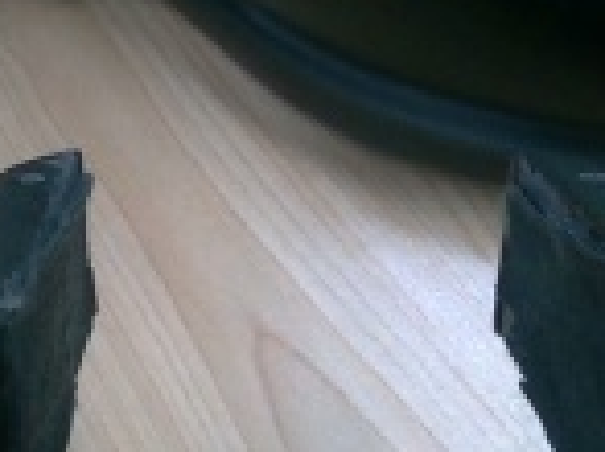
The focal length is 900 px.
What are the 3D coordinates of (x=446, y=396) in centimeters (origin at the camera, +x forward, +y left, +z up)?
(17.3, -2.6, -3.2)

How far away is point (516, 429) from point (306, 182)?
0.06 metres

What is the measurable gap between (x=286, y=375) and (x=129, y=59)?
0.280ft

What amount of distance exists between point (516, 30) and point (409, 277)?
0.174 feet

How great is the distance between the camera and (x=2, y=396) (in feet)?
0.23

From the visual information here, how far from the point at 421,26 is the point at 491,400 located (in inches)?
2.78

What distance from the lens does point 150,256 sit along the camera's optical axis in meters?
0.19

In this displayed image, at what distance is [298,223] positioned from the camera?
0.622ft

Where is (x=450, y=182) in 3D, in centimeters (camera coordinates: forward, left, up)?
(19.0, -3.0, 0.9)

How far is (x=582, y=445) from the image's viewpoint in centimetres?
8.6

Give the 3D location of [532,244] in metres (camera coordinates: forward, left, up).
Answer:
(0.094, -0.023, -0.002)

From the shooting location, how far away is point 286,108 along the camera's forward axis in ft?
0.66

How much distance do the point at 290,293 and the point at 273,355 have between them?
0.01 metres

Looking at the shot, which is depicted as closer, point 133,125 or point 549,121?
point 549,121

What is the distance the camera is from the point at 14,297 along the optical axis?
69 mm

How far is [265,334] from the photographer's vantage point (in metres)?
0.18

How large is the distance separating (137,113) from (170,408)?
69 millimetres

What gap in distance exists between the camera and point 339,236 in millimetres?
188

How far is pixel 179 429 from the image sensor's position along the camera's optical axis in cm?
17.4
